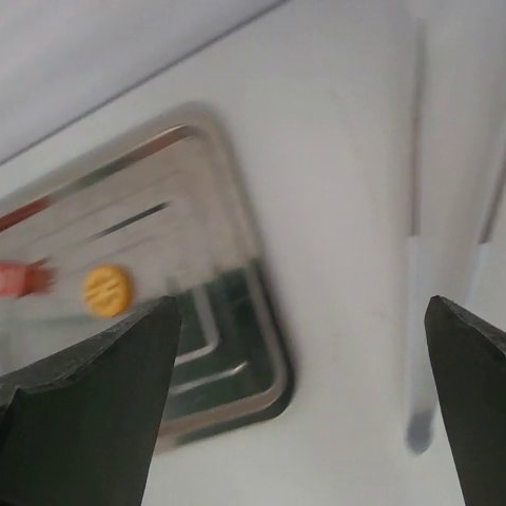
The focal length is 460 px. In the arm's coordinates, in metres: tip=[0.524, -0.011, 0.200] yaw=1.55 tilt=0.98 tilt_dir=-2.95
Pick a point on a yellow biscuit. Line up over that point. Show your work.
Yellow biscuit: at (108, 281)
Spot straight below the gripper: (384, 290)
Gap right in the picture: about -0.235 m
Gap up in the picture: about 0.005 m
Picture right, in the arm's axes = (cos(yaw), sin(yaw)) = (cos(1.55), sin(1.55)) = (0.021, 1.000)
Picture up, in the arm's axes = (-sin(yaw), cos(yaw)) = (-1.000, 0.021)
Move = gap right * picture right + gap up * picture up = -0.235 * (0.021, 1.000) + 0.005 * (-1.000, 0.021) = (-0.010, -0.235) m
New position = tip + move = (0.524, -0.011) + (-0.010, -0.235) = (0.514, -0.246) m
Distance to move = sqrt((-0.010)^2 + (-0.235)^2) = 0.235 m
Lined up before moving (within 0.02 m)? 0.235 >= 0.02, so no
